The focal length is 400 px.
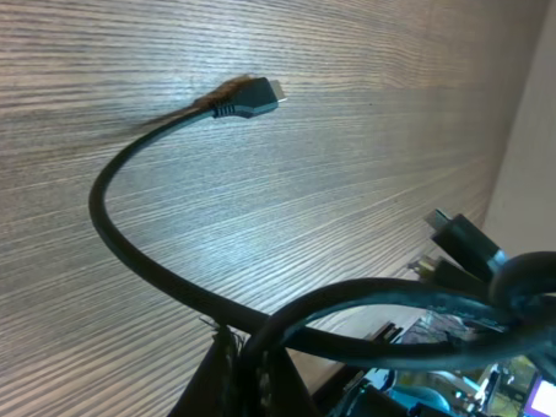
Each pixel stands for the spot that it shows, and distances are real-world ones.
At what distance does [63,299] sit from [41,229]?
4.1 cm

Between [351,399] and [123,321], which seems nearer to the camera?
[123,321]

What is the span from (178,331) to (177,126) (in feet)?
0.46

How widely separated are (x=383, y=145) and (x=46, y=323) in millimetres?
335

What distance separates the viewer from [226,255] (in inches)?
10.99

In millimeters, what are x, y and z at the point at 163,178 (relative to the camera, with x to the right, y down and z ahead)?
(-64, -17, 220)

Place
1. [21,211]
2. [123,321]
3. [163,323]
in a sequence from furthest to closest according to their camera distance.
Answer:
[163,323], [123,321], [21,211]

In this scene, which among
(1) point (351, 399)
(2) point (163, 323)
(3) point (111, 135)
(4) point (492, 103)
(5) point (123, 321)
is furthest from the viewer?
(4) point (492, 103)

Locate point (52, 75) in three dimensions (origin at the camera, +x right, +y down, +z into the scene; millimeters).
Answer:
(-95, -56, 161)

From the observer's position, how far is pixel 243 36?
0.762 feet

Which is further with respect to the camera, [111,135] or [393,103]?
[393,103]

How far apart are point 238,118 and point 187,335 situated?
0.15m

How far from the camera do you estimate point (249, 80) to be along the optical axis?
0.25 m

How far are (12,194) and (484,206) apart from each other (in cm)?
83.3

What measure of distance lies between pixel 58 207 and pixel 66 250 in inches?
0.91

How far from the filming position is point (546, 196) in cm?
77.5

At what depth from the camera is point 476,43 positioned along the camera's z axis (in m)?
0.51

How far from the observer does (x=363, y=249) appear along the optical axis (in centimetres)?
45.2

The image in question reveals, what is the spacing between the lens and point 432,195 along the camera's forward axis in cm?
56.5

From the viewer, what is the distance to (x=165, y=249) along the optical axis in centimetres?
23.6

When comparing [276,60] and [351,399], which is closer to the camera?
[276,60]

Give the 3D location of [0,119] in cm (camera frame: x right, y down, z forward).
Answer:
(-11.1, -3.6, 15.1)

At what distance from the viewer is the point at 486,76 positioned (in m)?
0.58
